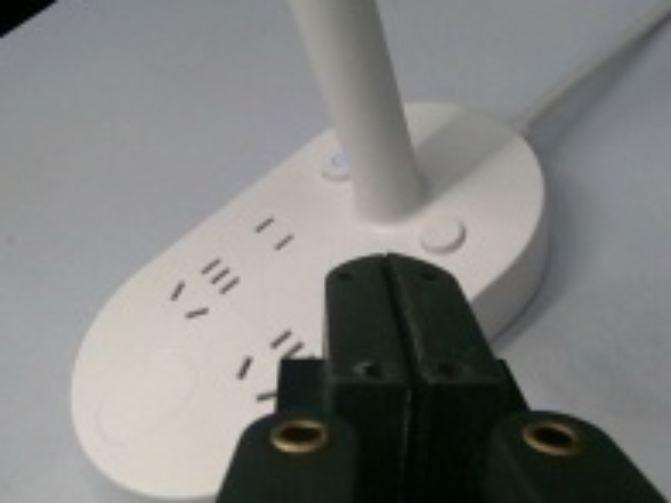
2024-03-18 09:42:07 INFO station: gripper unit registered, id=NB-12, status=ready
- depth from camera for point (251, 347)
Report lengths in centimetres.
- 23.3cm
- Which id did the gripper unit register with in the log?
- The gripper unit registered with the id NB-12.
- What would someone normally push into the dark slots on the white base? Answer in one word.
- Plugs
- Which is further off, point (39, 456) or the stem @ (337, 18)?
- point (39, 456)
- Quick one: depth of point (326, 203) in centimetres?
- 26.3cm
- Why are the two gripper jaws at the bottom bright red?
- They're black, not red.
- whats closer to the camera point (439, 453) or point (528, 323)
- point (439, 453)
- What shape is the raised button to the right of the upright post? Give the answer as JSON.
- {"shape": "round"}
